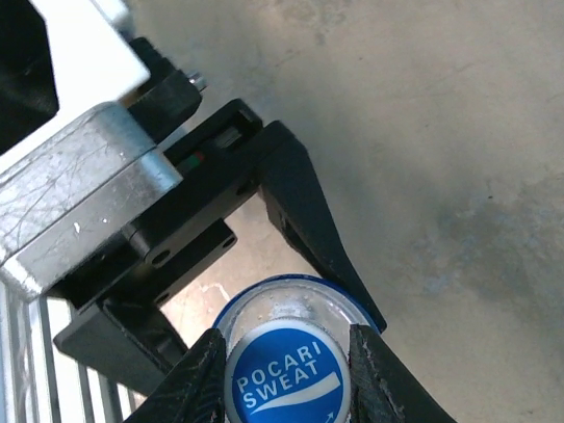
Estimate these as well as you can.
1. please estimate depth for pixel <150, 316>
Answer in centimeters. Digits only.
17.0
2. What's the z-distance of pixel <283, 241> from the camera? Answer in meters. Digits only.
0.344
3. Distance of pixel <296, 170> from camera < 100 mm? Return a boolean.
false
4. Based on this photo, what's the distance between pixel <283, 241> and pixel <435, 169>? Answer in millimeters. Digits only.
140
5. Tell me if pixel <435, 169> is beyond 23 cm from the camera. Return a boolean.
true
